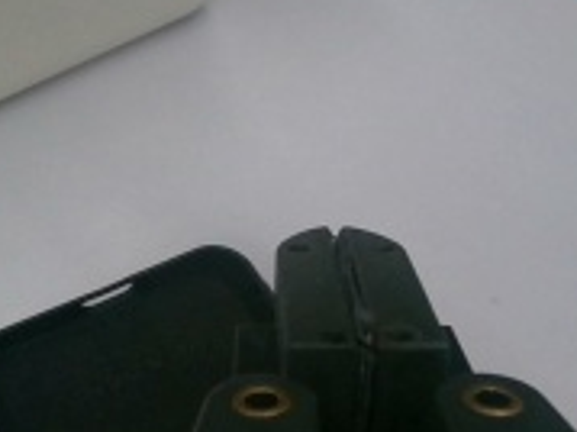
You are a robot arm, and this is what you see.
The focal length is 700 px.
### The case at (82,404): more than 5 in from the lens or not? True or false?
true

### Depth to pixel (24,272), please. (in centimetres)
19.7 cm

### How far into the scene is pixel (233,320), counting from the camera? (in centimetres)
19.1 cm

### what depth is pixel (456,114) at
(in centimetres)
25.1 cm

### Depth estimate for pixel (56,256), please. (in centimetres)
20.1 cm

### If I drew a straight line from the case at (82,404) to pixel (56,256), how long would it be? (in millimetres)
48 mm

